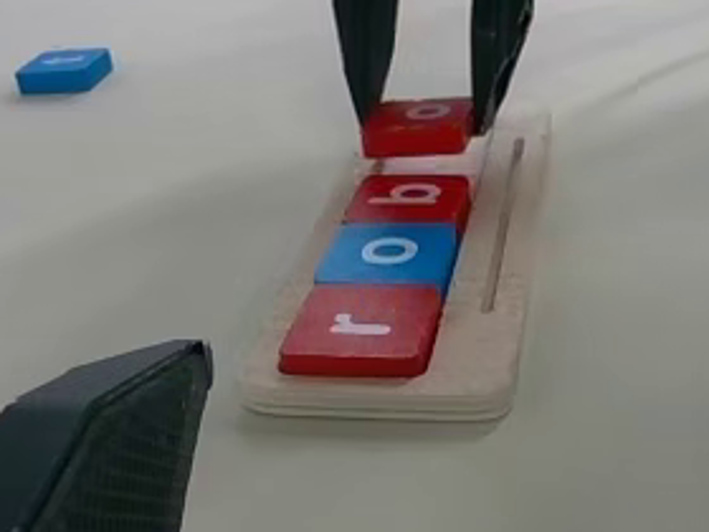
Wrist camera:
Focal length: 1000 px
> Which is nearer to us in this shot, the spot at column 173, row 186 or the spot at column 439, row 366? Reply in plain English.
The spot at column 439, row 366, I think.
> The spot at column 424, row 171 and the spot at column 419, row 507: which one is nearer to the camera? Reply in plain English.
The spot at column 419, row 507.
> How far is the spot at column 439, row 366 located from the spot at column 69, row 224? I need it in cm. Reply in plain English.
Straight line: 14.6cm.
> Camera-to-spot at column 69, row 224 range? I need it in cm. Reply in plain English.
Roughly 30.8cm from the viewpoint.
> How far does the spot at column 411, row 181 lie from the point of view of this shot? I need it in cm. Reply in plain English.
Approximately 28.0cm.
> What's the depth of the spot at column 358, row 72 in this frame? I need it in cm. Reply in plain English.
I'd say 29.4cm.
